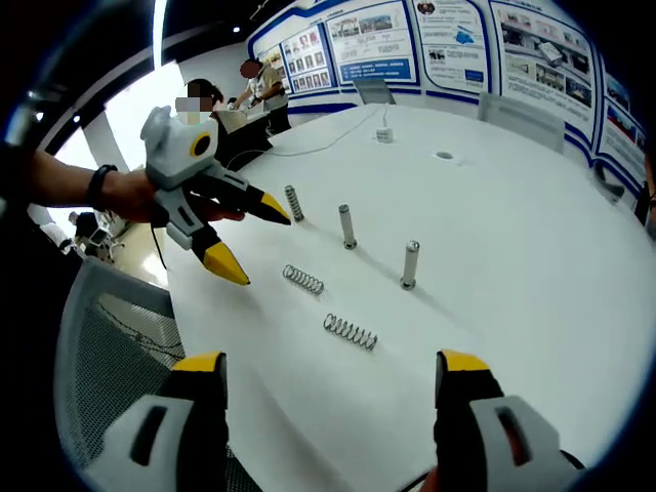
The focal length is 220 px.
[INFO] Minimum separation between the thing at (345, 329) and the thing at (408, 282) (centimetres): 6.0 cm
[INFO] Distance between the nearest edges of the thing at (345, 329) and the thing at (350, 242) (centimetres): 9.3 cm
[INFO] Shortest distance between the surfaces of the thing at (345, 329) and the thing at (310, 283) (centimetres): 3.1 cm
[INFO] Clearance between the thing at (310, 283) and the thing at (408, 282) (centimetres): 8.2 cm
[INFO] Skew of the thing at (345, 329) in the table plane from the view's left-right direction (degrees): 33°
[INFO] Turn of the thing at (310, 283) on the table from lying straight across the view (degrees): 38°
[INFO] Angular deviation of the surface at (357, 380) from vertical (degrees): 90°
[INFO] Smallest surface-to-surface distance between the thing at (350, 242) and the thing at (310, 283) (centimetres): 5.8 cm
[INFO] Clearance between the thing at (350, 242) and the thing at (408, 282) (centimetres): 7.5 cm
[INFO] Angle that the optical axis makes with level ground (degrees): 44°
